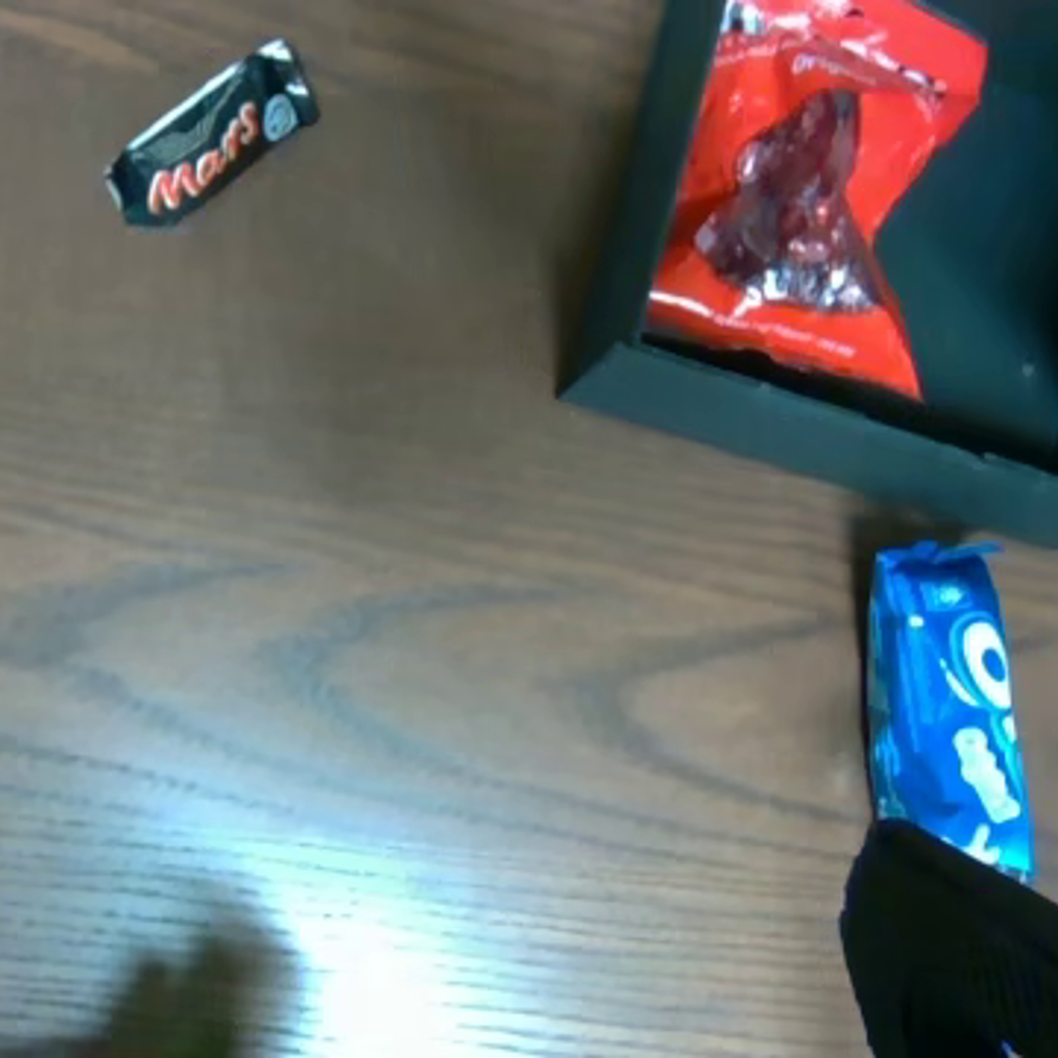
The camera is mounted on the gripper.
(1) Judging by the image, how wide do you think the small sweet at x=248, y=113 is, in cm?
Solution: about 3.1 centimeters
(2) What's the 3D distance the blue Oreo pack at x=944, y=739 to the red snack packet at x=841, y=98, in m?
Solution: about 0.224 meters
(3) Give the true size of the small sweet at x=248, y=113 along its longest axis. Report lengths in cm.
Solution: about 8.3 centimeters
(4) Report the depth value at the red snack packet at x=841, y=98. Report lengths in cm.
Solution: about 33.0 centimeters
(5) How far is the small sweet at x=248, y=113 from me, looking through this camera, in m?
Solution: about 0.335 meters
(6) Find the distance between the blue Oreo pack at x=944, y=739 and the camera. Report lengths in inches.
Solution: about 12.7 inches
